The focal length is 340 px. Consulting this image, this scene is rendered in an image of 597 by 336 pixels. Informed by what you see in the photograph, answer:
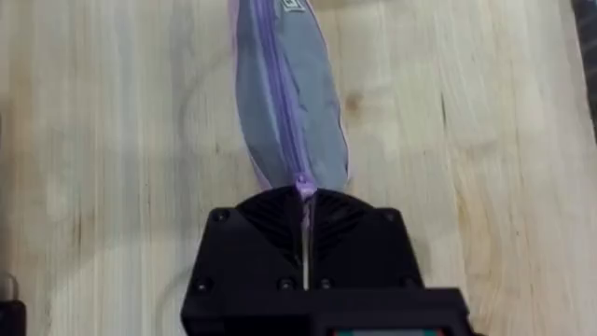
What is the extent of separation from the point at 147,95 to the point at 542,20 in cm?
38.3

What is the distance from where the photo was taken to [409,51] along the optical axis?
32.3cm

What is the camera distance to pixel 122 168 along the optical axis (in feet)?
1.011

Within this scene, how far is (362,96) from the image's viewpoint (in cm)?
31.8

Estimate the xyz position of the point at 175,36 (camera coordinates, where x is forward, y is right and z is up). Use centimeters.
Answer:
(32.4, -12.0, 12.0)

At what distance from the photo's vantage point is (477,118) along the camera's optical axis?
316mm

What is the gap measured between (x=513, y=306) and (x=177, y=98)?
0.353 m

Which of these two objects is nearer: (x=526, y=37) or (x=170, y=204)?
(x=170, y=204)

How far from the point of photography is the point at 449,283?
0.980 feet

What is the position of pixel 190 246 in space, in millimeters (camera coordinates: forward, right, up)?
(300, -98, -74)

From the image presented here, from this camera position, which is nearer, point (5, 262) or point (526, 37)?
point (5, 262)

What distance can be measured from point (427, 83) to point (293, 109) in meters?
0.181

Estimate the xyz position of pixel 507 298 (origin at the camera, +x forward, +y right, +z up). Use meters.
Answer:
(0.298, 0.180, -0.118)

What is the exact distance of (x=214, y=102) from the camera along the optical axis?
316 mm

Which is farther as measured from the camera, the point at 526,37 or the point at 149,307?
the point at 526,37

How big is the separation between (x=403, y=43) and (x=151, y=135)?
25.1cm

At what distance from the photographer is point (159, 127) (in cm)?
31.3

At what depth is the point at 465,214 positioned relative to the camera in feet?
1.003

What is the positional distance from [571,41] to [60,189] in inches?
19.52

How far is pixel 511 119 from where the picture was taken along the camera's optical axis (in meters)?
0.317

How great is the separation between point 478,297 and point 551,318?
0.066 metres
